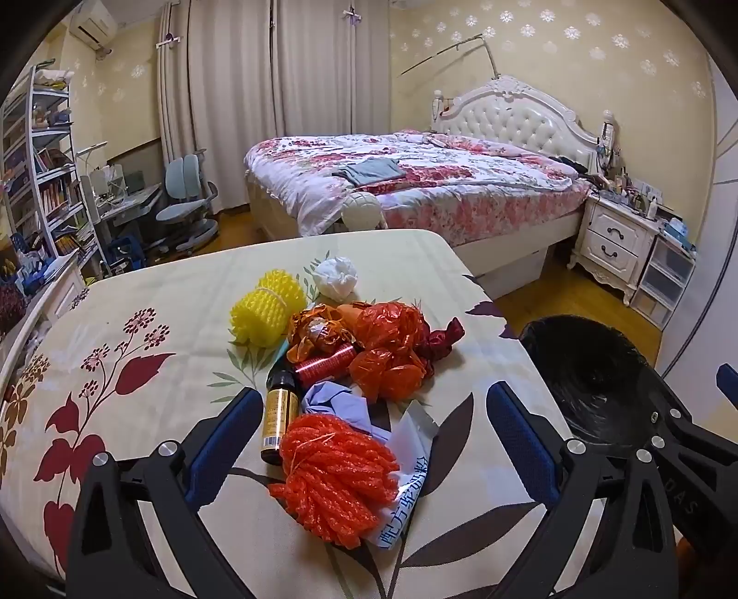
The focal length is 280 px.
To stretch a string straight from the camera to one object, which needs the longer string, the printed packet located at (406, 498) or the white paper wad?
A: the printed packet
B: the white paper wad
B
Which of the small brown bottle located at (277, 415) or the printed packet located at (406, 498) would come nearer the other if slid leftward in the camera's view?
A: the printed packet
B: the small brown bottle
A
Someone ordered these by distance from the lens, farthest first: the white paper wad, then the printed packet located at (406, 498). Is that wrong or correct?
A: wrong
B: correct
B
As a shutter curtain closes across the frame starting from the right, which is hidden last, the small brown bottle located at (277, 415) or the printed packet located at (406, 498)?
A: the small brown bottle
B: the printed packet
A
